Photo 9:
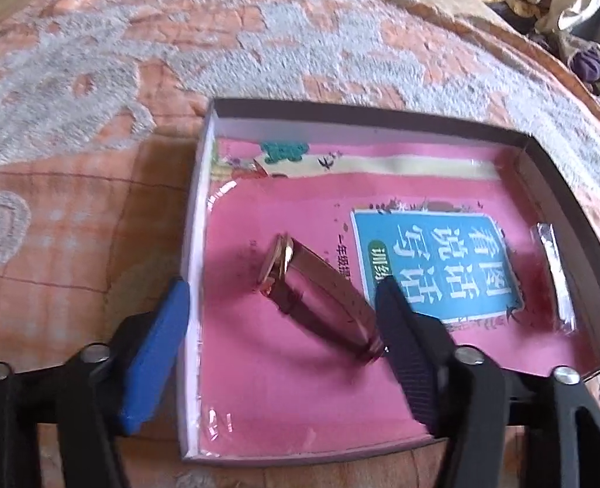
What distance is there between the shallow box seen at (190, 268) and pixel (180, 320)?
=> Straight line: 71 mm.
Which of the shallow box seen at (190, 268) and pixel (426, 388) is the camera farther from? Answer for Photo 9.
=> Looks like the shallow box seen at (190, 268).
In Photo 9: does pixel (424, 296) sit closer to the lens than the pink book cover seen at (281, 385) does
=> No
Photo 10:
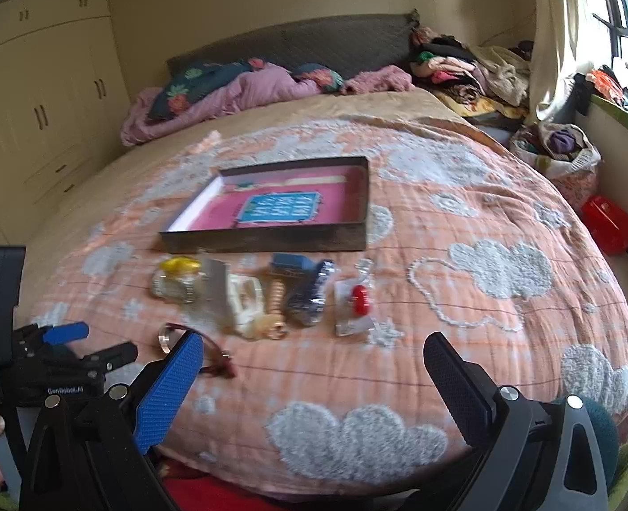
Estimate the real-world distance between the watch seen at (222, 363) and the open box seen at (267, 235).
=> Around 162 mm.
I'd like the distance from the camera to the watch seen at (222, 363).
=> The depth is 243 mm.
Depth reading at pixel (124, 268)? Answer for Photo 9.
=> About 192 mm from the camera.
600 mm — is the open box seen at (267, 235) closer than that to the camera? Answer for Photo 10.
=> Yes
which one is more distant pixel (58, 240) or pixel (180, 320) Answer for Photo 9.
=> It's pixel (58, 240).
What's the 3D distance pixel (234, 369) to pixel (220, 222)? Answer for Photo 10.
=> Estimated: 262 mm.
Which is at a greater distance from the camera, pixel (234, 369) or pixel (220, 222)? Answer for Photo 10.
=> Pixel (220, 222) is farther.
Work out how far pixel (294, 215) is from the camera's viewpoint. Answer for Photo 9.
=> The camera is 233 mm from pixel (294, 215).
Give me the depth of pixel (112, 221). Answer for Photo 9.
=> That's 205 mm.
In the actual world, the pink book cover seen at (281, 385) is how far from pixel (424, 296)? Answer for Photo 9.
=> About 100 mm apart.
